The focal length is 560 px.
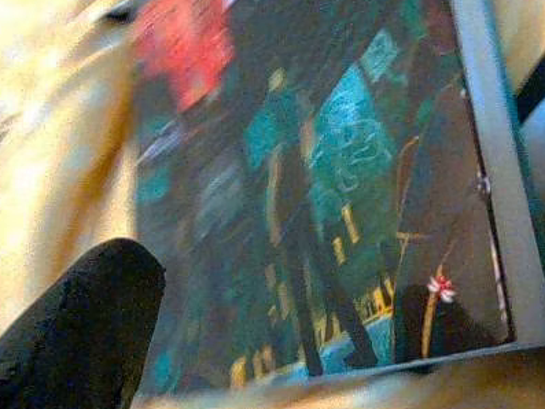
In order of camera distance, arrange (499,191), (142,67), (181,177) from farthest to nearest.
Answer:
1. (142,67)
2. (181,177)
3. (499,191)

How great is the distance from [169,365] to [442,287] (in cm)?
10.5

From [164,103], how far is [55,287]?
0.11 m

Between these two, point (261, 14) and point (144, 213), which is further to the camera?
point (144, 213)

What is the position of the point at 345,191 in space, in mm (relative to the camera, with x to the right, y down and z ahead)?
(14, -2, 103)

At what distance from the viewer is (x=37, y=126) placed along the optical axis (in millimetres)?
233

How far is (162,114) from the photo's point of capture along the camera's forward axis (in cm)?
18.0

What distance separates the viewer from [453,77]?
0.09 meters

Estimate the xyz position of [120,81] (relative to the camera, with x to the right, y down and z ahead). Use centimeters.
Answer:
(-5.9, -4.7, 22.1)

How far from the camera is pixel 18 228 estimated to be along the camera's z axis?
229 millimetres

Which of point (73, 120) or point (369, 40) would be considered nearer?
point (369, 40)

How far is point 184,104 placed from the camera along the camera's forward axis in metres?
0.17

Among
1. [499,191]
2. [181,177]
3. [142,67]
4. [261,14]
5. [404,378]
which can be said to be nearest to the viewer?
[499,191]

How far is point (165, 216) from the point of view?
17.0 centimetres

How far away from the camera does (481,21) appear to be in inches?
3.33

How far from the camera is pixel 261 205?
0.13 m

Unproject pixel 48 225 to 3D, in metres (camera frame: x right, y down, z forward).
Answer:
(-0.086, 0.008, 0.220)

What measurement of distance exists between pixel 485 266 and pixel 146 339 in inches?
2.24

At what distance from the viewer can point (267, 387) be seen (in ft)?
0.42

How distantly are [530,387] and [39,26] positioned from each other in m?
0.26

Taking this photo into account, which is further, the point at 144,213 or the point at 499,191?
the point at 144,213

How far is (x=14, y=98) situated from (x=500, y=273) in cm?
24.8

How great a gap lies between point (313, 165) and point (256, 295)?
0.03 metres
